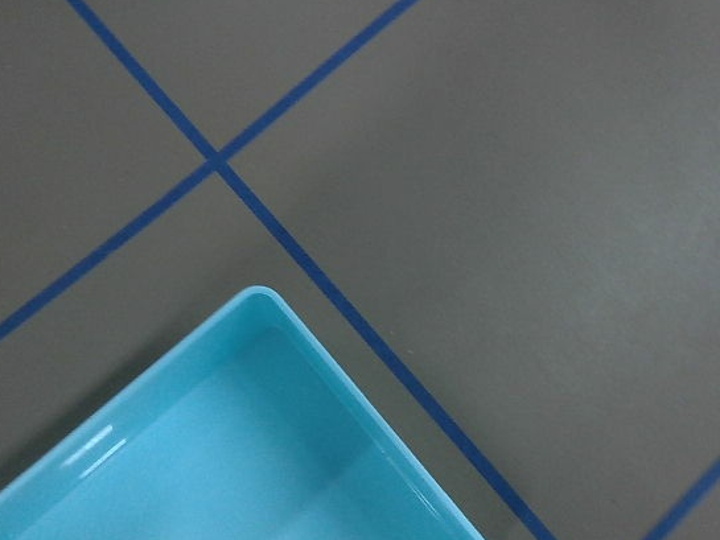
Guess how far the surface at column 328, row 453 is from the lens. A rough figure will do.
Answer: Approximately 42 cm
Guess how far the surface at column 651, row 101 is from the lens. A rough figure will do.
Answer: Approximately 48 cm
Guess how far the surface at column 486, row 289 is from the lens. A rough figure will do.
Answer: Approximately 45 cm
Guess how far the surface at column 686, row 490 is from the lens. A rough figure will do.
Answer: Approximately 43 cm
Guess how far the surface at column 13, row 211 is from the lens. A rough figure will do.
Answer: Approximately 44 cm
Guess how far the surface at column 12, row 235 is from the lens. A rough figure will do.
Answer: Approximately 44 cm
